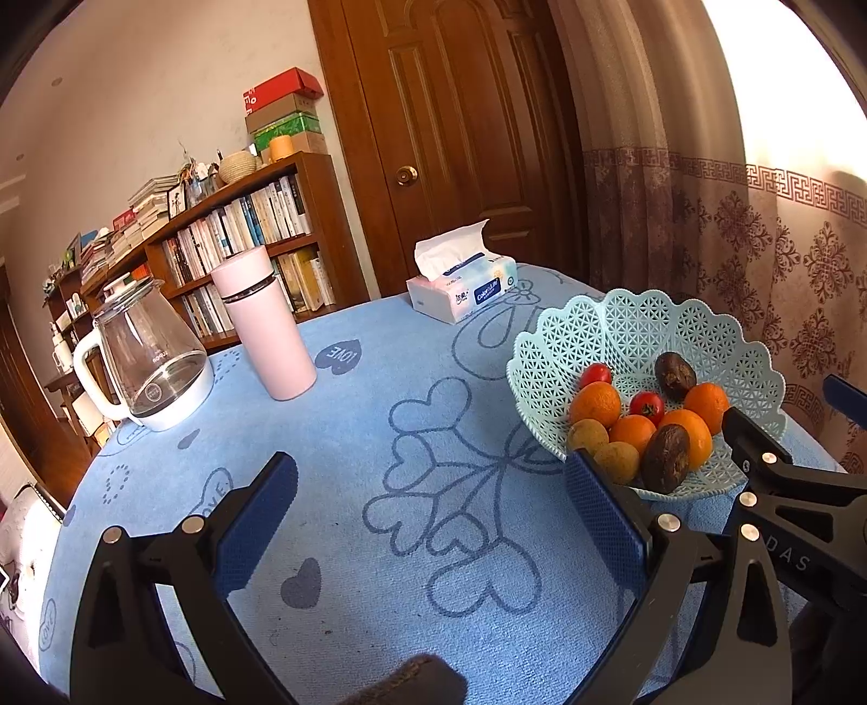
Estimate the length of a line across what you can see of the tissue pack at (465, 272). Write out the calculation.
Actual size ≈ 14.7 cm
Edge pixels: (409, 292), (510, 257)
Apparent size = sqrt((510 - 409)^2 + (292 - 257)^2) = 107 px
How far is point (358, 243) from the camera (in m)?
1.160
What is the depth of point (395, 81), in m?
0.843
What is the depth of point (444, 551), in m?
0.173
